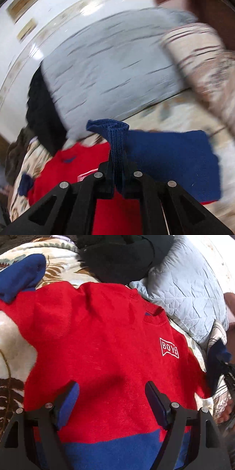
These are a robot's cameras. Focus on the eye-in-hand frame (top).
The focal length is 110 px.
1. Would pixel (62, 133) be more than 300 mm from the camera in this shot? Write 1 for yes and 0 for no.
1
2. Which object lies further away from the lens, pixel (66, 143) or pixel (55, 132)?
Pixel (66, 143)
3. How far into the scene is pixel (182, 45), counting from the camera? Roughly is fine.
214 mm
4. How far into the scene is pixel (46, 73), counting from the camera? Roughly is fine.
317 mm
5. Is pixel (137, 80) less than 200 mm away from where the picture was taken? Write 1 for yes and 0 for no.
0
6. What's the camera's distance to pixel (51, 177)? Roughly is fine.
282 mm
